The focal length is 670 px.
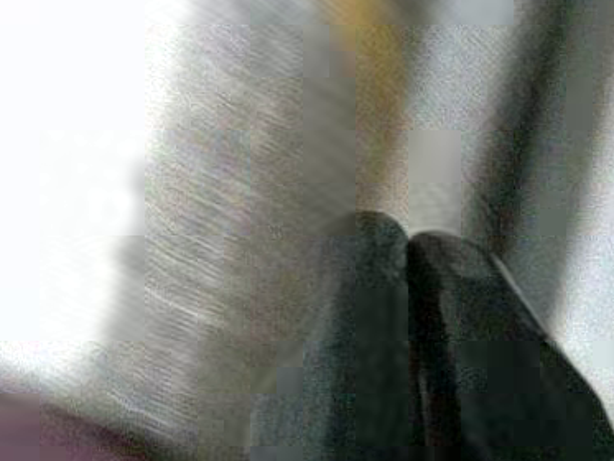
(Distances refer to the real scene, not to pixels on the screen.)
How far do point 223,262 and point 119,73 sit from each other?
0.043 meters

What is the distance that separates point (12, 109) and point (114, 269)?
0.140ft

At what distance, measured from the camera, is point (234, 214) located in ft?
0.453

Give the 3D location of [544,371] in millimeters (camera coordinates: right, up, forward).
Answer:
(23, -13, 62)

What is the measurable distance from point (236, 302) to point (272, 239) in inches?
0.59

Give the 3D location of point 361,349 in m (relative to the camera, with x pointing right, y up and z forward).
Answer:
(0.005, -0.011, 0.064)

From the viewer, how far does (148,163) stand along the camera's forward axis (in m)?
0.133

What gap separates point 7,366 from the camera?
136mm

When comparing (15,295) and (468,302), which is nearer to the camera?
(468,302)

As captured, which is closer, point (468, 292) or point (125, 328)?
point (468, 292)

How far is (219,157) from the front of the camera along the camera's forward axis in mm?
135

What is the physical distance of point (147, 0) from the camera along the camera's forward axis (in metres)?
0.135

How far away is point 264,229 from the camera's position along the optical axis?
0.142 meters

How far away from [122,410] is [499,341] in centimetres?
9.4

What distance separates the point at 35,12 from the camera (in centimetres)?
14.6

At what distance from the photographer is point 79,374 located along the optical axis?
135 millimetres

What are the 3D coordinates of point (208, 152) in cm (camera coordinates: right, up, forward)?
(-1.9, 1.6, 13.4)

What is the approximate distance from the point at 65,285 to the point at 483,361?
0.316ft

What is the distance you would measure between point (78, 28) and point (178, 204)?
0.143ft

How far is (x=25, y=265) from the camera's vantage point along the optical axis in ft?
0.454

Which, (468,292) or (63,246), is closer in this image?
(468,292)
